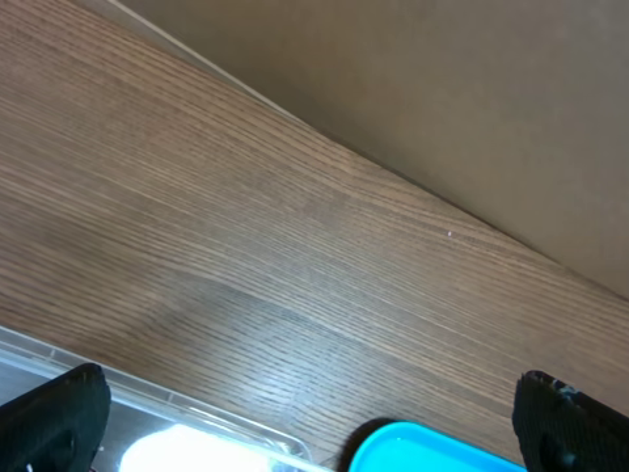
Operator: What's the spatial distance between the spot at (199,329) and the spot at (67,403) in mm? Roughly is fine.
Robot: about 256 mm
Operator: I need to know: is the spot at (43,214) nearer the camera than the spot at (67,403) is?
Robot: nope
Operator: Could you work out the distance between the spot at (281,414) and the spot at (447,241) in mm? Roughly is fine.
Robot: about 226 mm
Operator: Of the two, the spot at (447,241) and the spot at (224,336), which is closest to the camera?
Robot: the spot at (224,336)
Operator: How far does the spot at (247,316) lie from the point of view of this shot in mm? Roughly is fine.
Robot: about 342 mm
